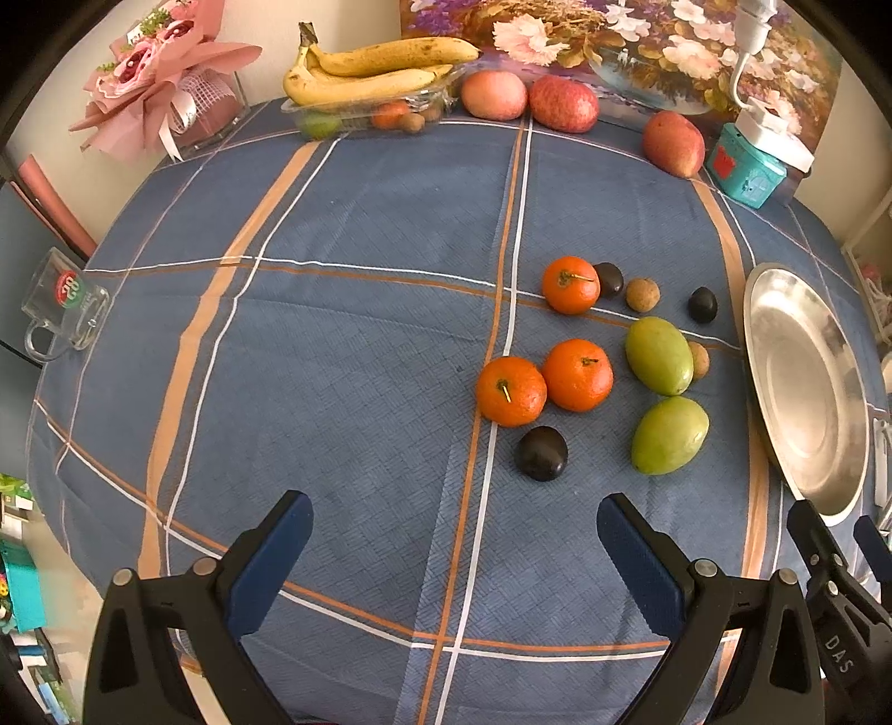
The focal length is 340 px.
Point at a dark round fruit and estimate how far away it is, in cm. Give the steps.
Position in the image: (540, 454)
Endpoints: (529, 476), (555, 430)
Size in pixels = sqrt((555 - 529)^2 + (476 - 430)^2) = 53 px
Actual size ≈ 2.7 cm
Distance from the camera = focal length * actual size / size in pixels = 340 * 2.7 / 53 = 17.3 cm
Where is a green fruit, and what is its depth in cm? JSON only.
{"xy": [670, 434], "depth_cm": 15.2}
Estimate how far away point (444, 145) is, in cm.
27.1
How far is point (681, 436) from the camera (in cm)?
15.0
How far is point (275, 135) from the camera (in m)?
0.310
